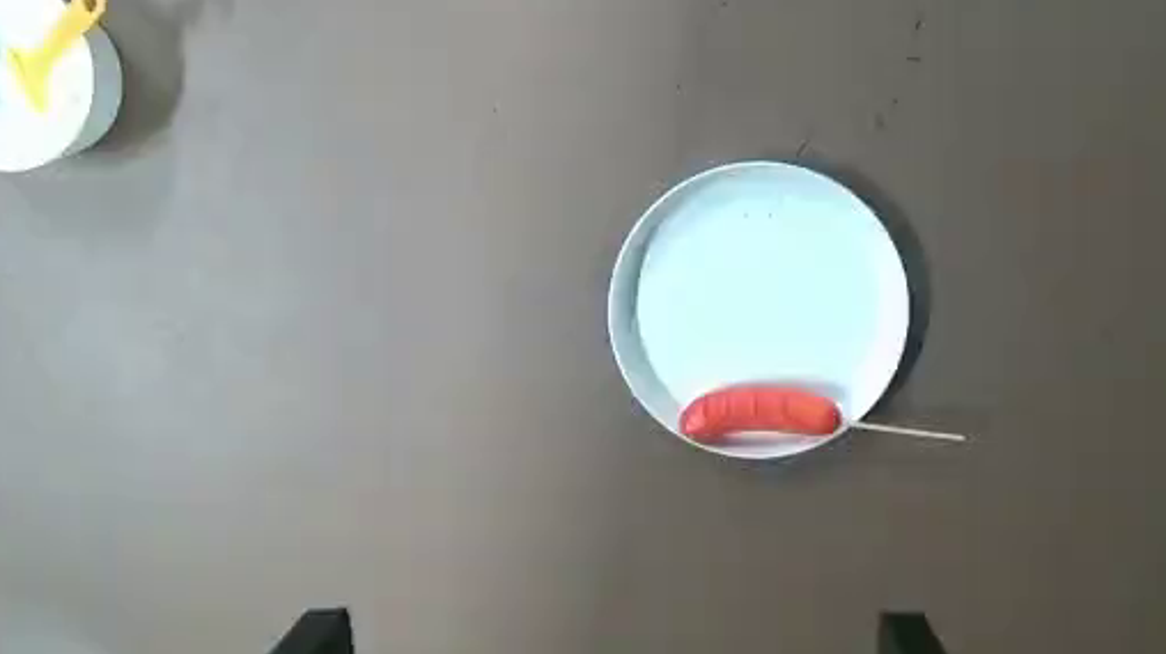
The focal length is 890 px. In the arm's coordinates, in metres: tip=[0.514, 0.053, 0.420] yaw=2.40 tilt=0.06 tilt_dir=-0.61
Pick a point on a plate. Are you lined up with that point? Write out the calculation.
Plate: at (756, 271)
Spot straight below the gripper: (698, 315)
Error right in the picture ≈ 0.036 m
Error up in the picture ≈ 0.027 m
Picture right, in the arm's axes = (cos(yaw), sin(yaw)) = (cos(2.40), sin(2.40)) = (-0.737, 0.675)
Picture up, in the arm's axes = (-sin(yaw), cos(yaw)) = (-0.675, -0.737)
Move = error right × picture right + error up × picture up = 0.036 × (-0.737, 0.675) + 0.027 × (-0.675, -0.737) = (-0.045, 0.004) m
Goal = tip + move = (0.514, 0.053) + (-0.045, 0.004) = (0.469, 0.057) m
Distance to move = √((-0.045)² + 0.004²) = 0.045 m
Lined up (within 0.02 m)? 0.045 ≥ 0.02, so no
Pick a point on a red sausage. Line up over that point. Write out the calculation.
Red sausage: at (788, 409)
Spot straight below the gripper: (698, 315)
Error right in the picture ≈ 0.054 m
Error up in the picture ≈ -0.055 m
Picture right, in the arm's axes = (cos(yaw), sin(yaw)) = (cos(2.40), sin(2.40)) = (-0.737, 0.675)
Picture up, in the arm's axes = (-sin(yaw), cos(yaw)) = (-0.675, -0.737)
Move = error right × picture right + error up × picture up = 0.054 × (-0.737, 0.675) + (-0.055) × (-0.675, -0.737) = (-0.003, 0.077) m
Goal = tip + move = (0.514, 0.053) + (-0.003, 0.077) = (0.511, 0.130) m
Distance to move = √((-0.003)² + 0.077²) = 0.077 m
Lined up before the move (within 0.02 m)? 0.077 ≥ 0.02, so no
